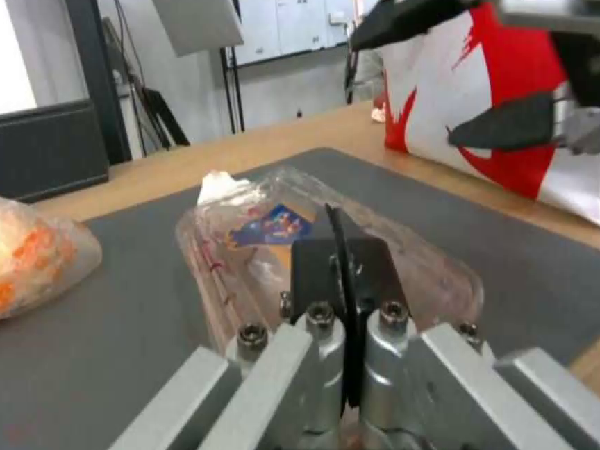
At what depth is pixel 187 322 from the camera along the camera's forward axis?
0.220m

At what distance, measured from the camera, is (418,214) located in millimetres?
292

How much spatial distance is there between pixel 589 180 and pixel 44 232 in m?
0.393

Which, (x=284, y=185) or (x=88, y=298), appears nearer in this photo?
(x=88, y=298)

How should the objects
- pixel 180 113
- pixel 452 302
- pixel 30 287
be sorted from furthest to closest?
pixel 180 113, pixel 30 287, pixel 452 302

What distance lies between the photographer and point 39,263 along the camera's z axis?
242mm

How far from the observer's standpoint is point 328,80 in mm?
3220

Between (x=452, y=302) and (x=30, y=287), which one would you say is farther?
(x=30, y=287)

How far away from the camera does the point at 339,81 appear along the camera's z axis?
3.273m

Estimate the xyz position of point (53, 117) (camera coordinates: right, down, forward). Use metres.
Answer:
(-0.353, -0.115, 0.481)

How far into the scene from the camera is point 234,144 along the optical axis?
633mm

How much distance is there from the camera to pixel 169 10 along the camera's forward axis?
5.444 ft

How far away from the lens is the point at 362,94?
221.9cm

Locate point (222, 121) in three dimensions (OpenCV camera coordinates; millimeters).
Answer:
(-649, -655, 2848)

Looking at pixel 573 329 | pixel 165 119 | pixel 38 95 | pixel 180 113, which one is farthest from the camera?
pixel 180 113

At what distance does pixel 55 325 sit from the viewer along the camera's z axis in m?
0.232

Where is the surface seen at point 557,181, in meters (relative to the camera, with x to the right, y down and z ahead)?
(0.185, -0.023, 0.237)

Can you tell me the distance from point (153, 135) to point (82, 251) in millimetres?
2579

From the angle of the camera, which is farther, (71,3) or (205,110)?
(205,110)

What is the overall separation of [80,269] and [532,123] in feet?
1.074

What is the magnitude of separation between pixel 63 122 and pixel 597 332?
1.996 ft

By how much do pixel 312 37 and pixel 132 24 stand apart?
139.0cm

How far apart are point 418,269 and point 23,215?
29.6 cm
